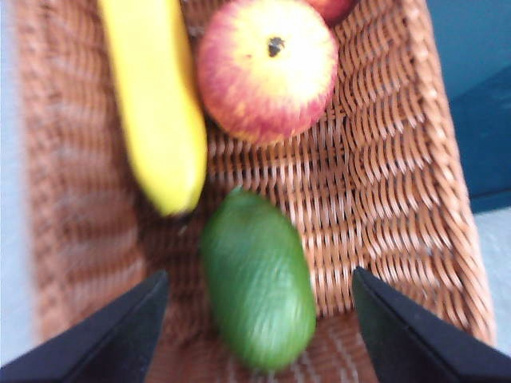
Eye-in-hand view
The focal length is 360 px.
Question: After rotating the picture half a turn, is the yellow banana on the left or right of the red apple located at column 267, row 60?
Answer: Right

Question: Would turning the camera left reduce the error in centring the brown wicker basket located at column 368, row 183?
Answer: No

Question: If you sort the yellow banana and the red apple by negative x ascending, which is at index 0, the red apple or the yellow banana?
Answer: The red apple

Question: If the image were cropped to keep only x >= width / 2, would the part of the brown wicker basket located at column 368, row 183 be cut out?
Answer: No

